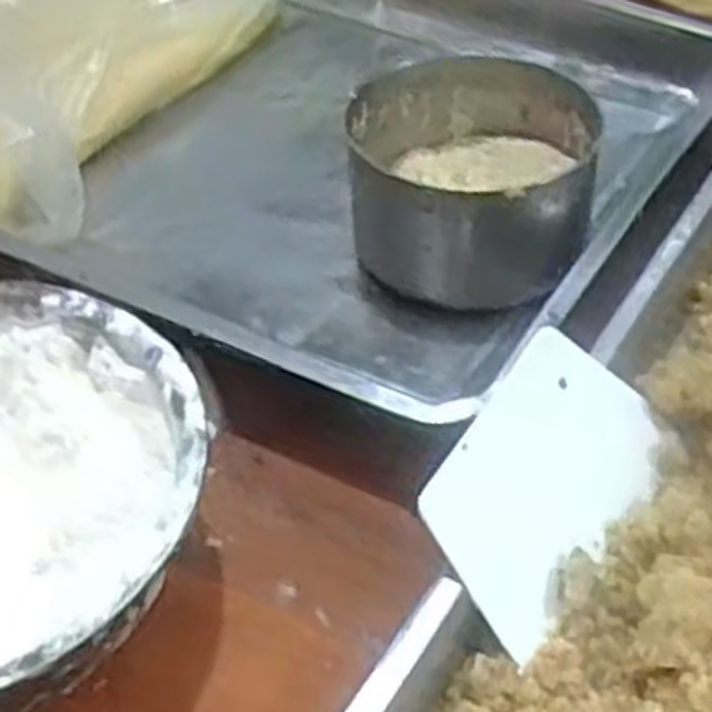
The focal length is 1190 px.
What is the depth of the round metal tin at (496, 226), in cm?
67.6
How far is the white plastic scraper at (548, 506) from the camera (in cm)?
53.1
